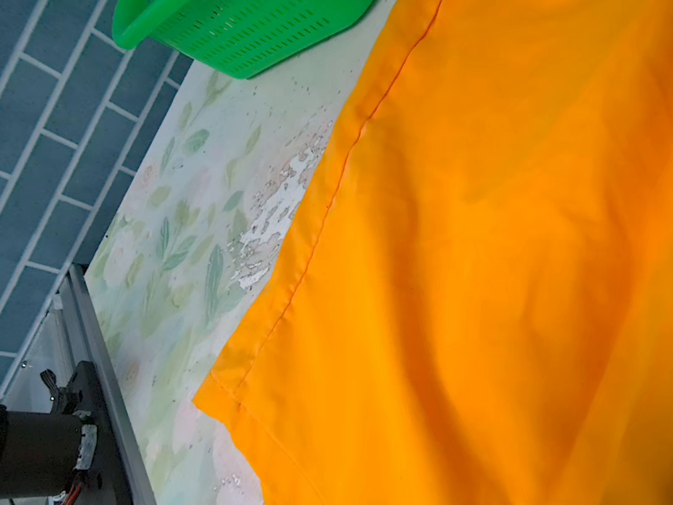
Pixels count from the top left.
Question: depth check: the green basket near (248, 15) beyond the point at (84, 321)? Yes or no?
Answer: No.

Question: depth check: the point at (564, 169) beyond the point at (96, 147)? Yes or no?
Answer: No.

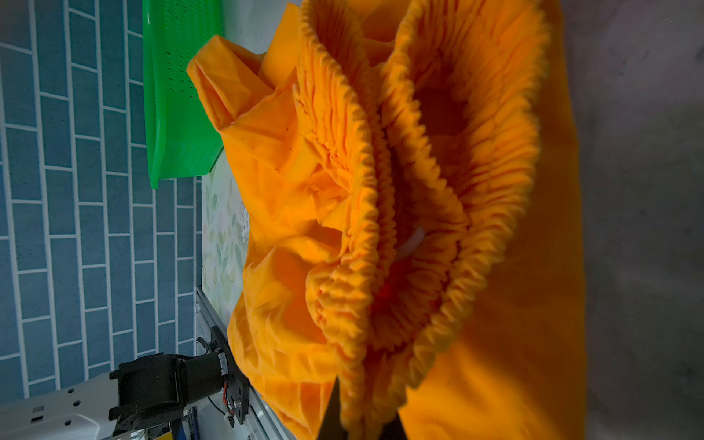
Question: depth check: the point at (137, 286) beyond the green perforated basket near (179, 95)? Yes or no?
Answer: Yes.

Question: depth check: the point at (123, 225) beyond the point at (443, 30)? Yes or no?
Answer: Yes.

